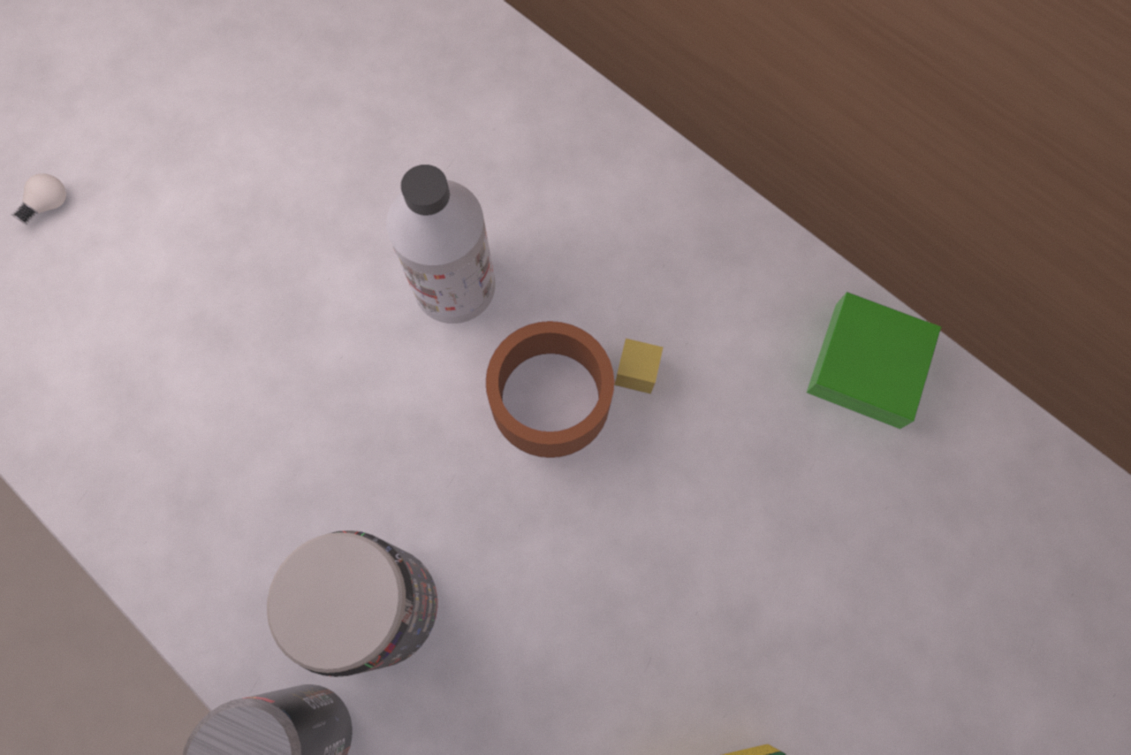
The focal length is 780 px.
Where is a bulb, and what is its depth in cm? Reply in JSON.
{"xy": [40, 196], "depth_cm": 64.2}
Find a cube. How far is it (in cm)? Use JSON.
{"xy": [639, 366], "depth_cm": 59.6}
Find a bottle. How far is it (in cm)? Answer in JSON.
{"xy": [442, 245], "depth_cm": 52.6}
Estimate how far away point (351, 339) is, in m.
0.633
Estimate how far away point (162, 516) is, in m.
0.588
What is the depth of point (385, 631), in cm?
44.5
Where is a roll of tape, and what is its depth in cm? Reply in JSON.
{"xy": [548, 344], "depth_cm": 60.9}
